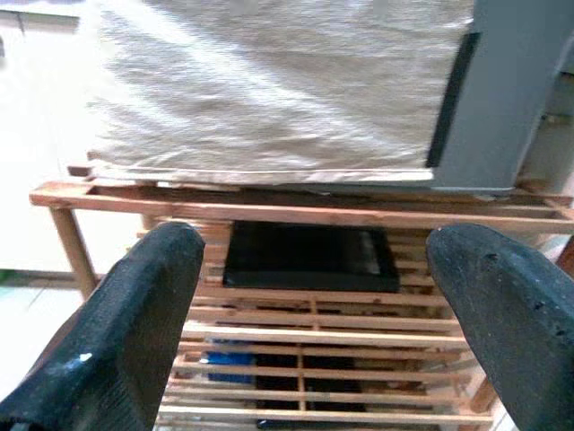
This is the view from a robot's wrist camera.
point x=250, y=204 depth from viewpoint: 40.8 cm
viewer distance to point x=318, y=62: 33.3 cm
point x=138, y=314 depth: 6.3 cm
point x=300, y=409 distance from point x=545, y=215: 52.1 cm
